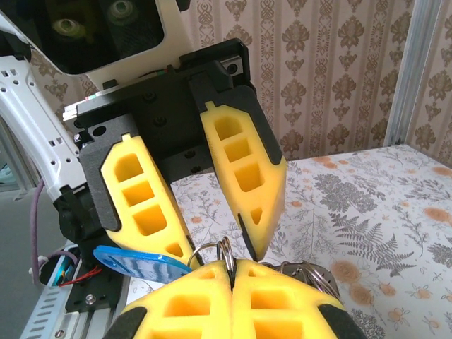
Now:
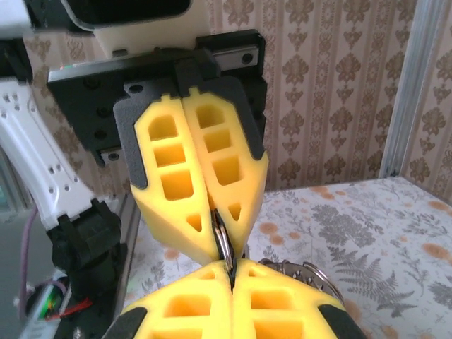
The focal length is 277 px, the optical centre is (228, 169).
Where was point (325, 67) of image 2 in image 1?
[327, 32]
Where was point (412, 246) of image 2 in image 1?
[413, 211]
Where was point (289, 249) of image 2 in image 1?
[291, 217]
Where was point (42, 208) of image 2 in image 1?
[46, 180]
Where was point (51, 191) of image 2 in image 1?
[53, 163]
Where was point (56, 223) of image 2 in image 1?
[59, 194]
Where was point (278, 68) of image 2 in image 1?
[278, 36]
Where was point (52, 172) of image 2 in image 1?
[53, 144]
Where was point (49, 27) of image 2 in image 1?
moved
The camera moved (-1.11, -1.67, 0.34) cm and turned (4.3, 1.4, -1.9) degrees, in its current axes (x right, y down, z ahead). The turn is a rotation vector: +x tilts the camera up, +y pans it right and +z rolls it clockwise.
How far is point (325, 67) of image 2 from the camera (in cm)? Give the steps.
Same point in image 1: (327, 32)
Lens distortion: small
Corrected for the turn = (327, 32) rotated by (-4.3, -1.4, 1.9) degrees = (320, 61)
Disparity in y = 61 - 67 = -6 px, too small to triangulate
Estimated depth: about 69.0 cm
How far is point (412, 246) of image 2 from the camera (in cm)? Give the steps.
Same point in image 1: (413, 211)
Lens distortion: small
Corrected for the turn = (413, 211) rotated by (-4.3, -1.4, 1.9) degrees = (404, 238)
Disparity in x = 404 - 412 = -8 px, too small to triangulate
Estimated depth: about 50.8 cm
